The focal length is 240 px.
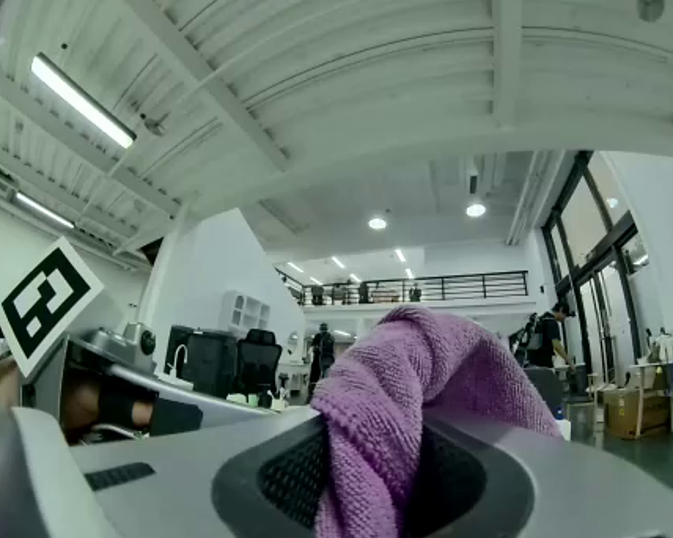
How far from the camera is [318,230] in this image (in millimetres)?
6742

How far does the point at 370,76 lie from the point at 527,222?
582.1 centimetres

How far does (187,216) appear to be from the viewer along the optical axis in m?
2.853

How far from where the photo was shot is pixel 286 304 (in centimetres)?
587.7

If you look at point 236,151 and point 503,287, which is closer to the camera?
point 236,151

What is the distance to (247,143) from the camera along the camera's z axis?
188.2 cm

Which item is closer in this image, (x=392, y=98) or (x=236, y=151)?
(x=392, y=98)

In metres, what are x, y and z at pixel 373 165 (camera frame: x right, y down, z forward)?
(0.282, -0.849, 1.863)

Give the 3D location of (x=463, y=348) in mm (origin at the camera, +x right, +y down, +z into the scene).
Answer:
(55, 35, 91)

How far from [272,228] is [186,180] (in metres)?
3.930

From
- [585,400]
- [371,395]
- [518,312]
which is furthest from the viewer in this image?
[518,312]

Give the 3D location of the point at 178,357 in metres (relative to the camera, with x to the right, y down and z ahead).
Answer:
(-1.753, 0.918, 2.319)

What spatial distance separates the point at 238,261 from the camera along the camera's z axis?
443.6 centimetres

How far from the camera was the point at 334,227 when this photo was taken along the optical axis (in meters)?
6.689

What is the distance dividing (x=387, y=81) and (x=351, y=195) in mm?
4528

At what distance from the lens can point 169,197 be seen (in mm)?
2877

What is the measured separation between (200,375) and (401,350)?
2896 mm

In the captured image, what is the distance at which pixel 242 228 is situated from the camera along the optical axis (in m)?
4.607

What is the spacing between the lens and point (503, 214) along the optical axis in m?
5.342

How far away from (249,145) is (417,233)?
17.192 ft

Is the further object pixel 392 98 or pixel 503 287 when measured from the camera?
pixel 503 287

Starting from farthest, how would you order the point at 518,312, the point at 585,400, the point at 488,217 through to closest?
the point at 488,217 > the point at 518,312 > the point at 585,400

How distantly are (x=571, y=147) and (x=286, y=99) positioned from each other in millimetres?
2214
